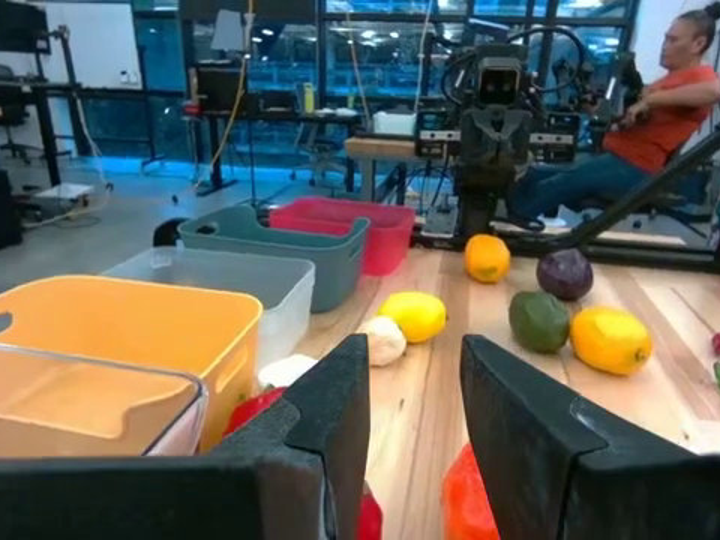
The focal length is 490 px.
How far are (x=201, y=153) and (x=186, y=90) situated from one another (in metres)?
0.639

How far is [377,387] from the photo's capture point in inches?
16.07

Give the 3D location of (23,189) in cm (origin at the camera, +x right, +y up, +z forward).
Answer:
(-265.5, 63.3, 386.3)

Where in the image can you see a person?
(660, 104)

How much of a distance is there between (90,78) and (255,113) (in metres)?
1.811

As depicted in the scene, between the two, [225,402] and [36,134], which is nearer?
[225,402]

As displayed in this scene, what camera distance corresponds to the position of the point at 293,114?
4.050 meters

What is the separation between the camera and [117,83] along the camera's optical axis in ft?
15.291

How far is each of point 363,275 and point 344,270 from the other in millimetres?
110

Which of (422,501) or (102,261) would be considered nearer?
(422,501)

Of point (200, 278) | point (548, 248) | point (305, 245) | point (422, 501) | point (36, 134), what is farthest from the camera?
point (36, 134)

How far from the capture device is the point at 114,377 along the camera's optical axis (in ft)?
1.333

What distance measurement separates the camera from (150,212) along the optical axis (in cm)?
411.3

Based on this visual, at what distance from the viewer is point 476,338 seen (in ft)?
0.340

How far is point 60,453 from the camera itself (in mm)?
285

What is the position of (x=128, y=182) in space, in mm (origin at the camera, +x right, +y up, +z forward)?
(-2410, 912, 5099)

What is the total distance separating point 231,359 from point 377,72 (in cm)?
429.3

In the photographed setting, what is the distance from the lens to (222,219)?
63.9 cm
